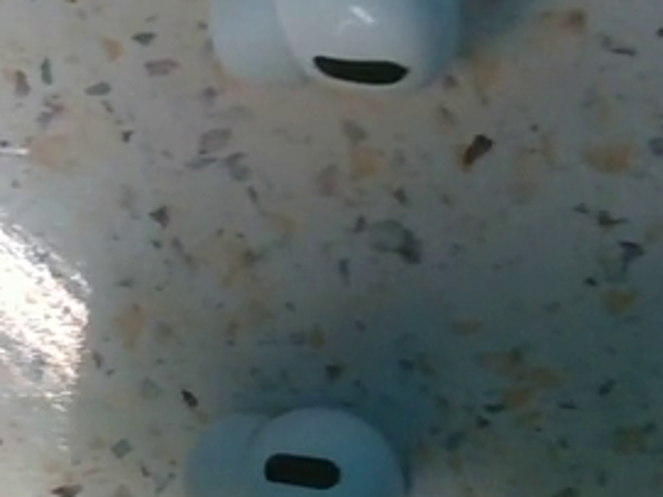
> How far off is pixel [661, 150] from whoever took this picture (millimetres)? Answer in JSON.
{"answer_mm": 92}
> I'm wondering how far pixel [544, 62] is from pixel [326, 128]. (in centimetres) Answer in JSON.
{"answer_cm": 2.2}
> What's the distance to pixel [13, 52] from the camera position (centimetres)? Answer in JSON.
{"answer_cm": 9.7}
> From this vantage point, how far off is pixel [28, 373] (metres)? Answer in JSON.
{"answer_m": 0.106}
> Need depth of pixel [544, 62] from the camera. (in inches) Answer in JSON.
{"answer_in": 3.6}
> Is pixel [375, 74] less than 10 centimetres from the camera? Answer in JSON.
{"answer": true}
